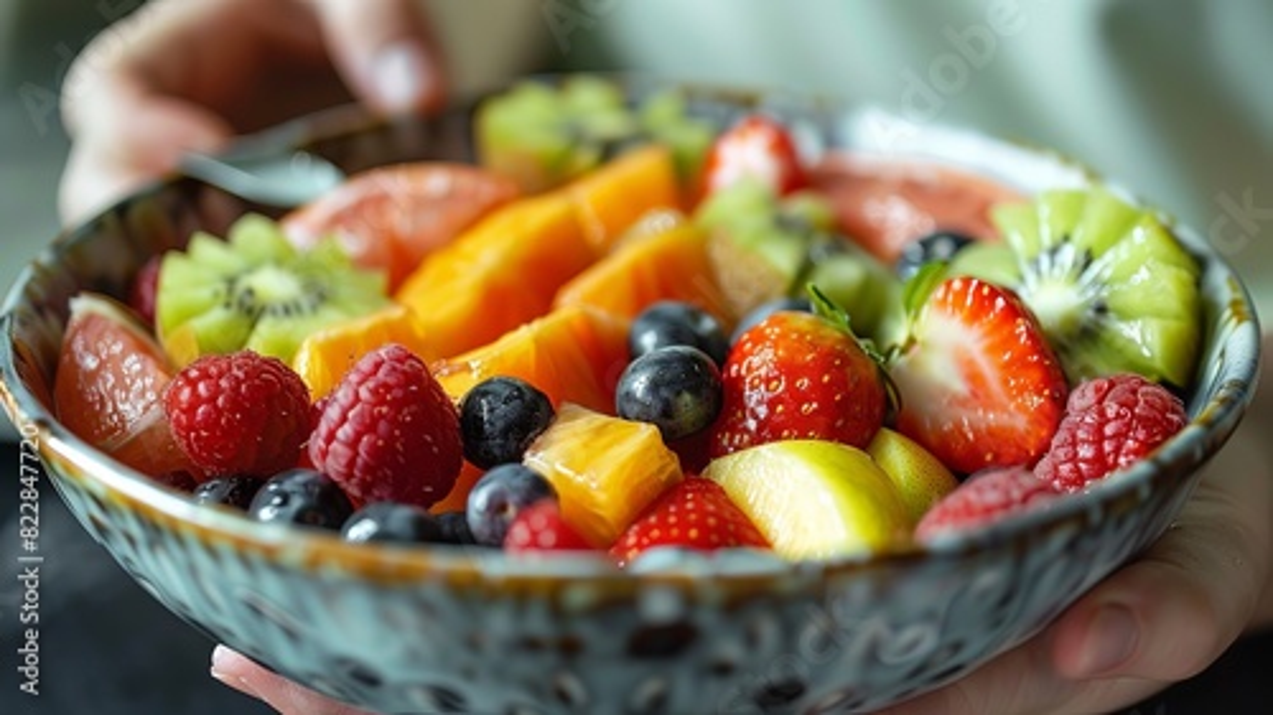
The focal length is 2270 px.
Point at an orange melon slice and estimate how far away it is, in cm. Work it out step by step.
Pixel: (551, 357)
Opposite edges: (434, 370), (627, 349)
Span in pixels = √((627 - 434)² + (370 - 349)²) = 194 px
Real span ≈ 3.2 cm
Distance from the camera = focal length · real span / span in pixels = 2270 · 3.2 / 194 = 37.4 cm
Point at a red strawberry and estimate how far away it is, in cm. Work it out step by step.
Pixel: (978, 377)
Opposite edges: (950, 278), (1001, 464)
Span in pixels = √((1001 - 950)² + (464 - 278)²) = 193 px
Real span ≈ 3.1 cm
Distance from the camera = focal length · real span / span in pixels = 2270 · 3.1 / 193 = 36.5 cm
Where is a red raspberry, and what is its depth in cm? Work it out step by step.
Pixel: (390, 431)
Opposite edges: (367, 354), (413, 502)
Span in pixels = √((413 - 367)² + (502 - 354)²) = 155 px
Real span ≈ 2.3 cm
Distance from the camera = focal length · real span / span in pixels = 2270 · 2.3 / 155 = 33.7 cm
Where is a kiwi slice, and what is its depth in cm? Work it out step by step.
Pixel: (581, 131)
Opposite edges: (477, 133), (711, 128)
Span in pixels = √((711 - 477)² + (133 - 128)²) = 234 px
Real span ≈ 5.1 cm
Distance from the camera = focal length · real span / span in pixels = 2270 · 5.1 / 234 = 49.5 cm
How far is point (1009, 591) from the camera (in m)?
0.306
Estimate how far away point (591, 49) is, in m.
0.591
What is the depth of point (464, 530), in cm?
32.4
